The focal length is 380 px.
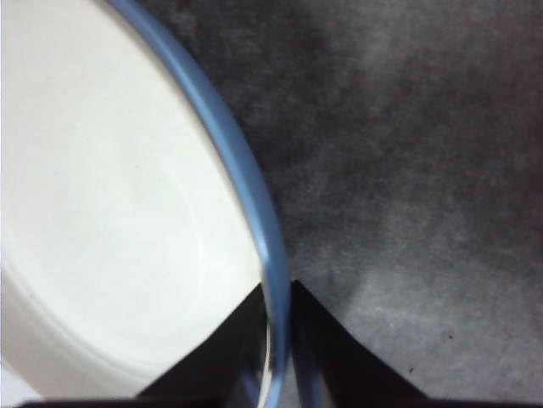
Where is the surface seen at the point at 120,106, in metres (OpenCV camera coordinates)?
(-0.053, -0.033, 0.131)

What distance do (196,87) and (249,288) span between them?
72mm

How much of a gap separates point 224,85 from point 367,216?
0.062 metres

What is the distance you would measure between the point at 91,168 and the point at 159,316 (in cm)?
7.0

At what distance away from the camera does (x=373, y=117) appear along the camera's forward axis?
0.352 feet

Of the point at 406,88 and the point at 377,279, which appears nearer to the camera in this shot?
the point at 406,88

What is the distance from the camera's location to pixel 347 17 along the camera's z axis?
0.330 feet

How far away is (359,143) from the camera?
11.2 centimetres

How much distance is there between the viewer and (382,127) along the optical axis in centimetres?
10.7

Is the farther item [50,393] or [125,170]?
[50,393]

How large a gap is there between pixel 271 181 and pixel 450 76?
0.206ft

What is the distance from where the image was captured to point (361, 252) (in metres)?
0.126

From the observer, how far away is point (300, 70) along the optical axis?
0.112 metres

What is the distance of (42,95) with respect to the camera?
145mm

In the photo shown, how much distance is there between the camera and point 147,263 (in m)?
0.162

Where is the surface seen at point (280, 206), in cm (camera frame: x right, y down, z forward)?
(0.1, 0.1, 13.3)

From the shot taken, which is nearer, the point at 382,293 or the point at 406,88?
the point at 406,88

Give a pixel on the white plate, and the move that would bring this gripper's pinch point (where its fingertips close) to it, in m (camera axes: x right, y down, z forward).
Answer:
(110, 213), offset (-0.070, -0.025, 0.035)
